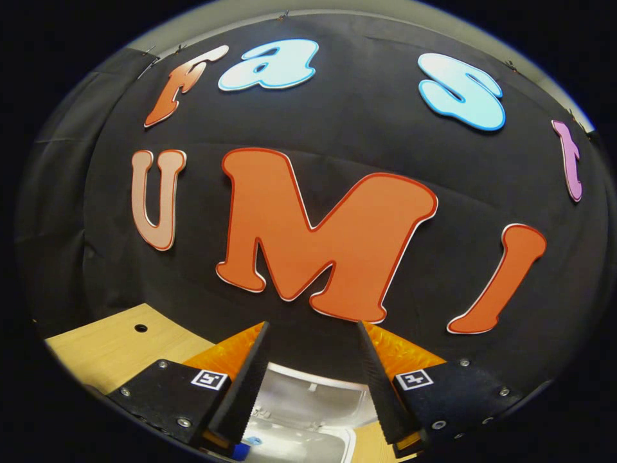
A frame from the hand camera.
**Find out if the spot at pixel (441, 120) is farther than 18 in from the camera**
No

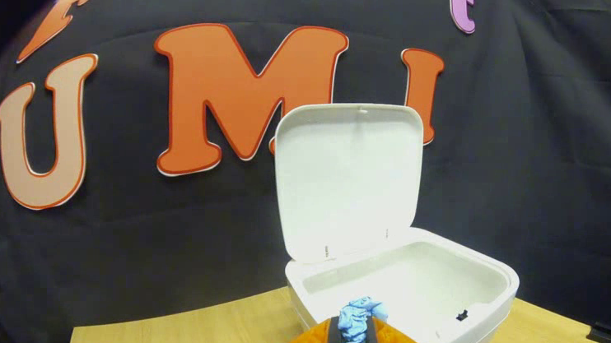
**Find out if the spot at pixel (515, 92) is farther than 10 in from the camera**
Yes

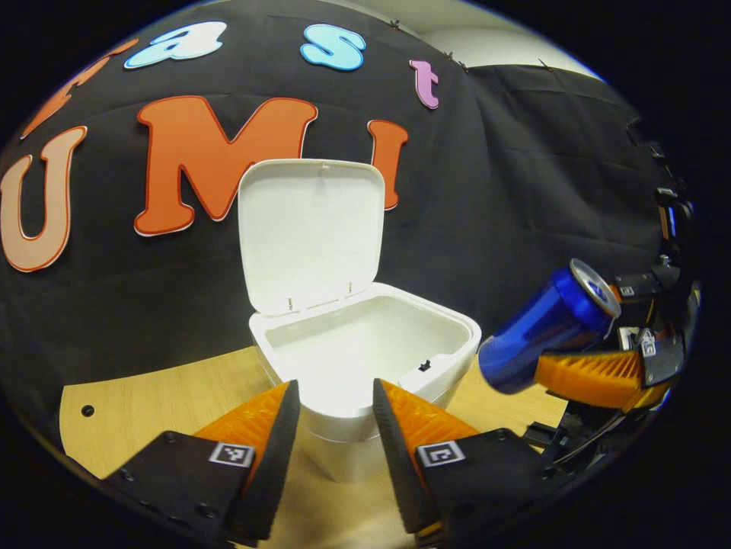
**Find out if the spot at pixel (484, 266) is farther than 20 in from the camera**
Yes

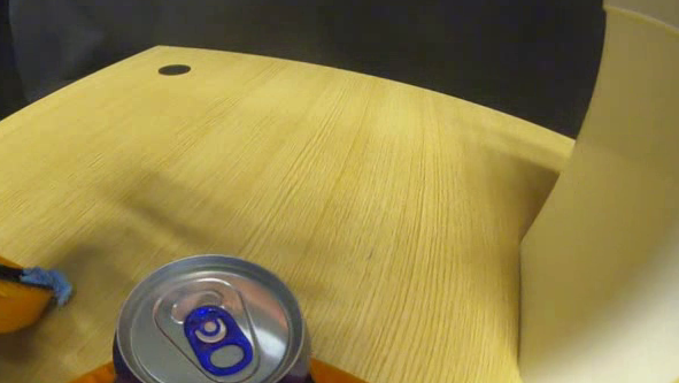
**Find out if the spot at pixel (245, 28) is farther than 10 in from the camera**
Yes

